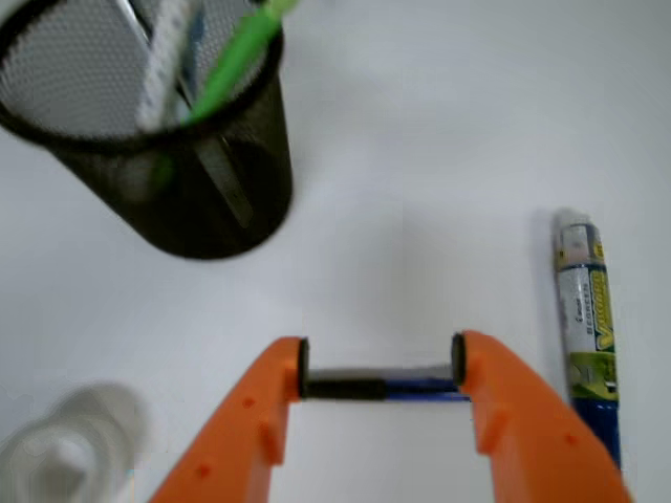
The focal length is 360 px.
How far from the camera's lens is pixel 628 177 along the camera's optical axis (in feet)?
0.753

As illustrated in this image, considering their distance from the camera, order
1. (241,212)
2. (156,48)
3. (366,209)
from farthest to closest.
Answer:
(366,209) > (241,212) > (156,48)

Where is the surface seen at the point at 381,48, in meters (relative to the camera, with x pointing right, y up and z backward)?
(0.024, 0.152, -0.259)

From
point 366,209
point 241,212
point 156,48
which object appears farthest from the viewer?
point 366,209

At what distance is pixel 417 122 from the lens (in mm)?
234

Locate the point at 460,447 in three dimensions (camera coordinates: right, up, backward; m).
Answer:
(0.052, -0.088, -0.166)

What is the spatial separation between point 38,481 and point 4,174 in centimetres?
16.7

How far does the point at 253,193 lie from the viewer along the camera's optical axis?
0.150 meters

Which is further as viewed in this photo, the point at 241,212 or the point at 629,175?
the point at 629,175

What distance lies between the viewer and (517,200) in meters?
0.217

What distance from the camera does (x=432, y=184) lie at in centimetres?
21.7

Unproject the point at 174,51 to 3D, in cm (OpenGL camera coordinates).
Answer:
(-5.7, 6.8, -11.7)

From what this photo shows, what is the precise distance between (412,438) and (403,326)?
0.169 ft

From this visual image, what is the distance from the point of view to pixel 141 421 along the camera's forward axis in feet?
0.516

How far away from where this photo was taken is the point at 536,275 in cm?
20.1

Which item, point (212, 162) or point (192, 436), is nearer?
point (212, 162)

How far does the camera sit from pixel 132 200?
0.125m

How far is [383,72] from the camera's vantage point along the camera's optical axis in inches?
9.84

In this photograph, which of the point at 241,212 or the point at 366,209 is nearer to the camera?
the point at 241,212

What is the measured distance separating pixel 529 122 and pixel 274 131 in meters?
0.187

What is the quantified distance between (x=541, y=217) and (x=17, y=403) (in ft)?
0.930

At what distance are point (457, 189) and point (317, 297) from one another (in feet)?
0.355

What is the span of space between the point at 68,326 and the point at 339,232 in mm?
140
